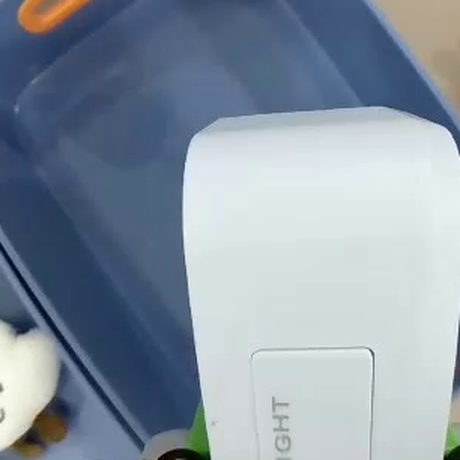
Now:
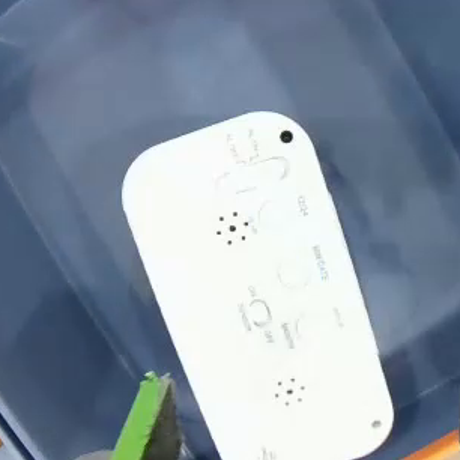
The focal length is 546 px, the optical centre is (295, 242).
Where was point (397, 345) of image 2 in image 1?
hidden
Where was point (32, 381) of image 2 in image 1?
[110, 355]
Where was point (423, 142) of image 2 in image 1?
hidden
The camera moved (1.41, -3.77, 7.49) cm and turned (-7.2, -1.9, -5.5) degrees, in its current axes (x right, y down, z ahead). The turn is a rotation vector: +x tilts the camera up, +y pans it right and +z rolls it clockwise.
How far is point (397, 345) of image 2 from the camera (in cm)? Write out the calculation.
Same point in image 1: hidden, so can't triangulate
Depth by eye ≈ 25.0 cm
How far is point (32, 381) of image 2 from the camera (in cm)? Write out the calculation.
Same point in image 1: (110, 355)
Lens distortion: too large to triangulate
Depth by eye ≈ 18.6 cm
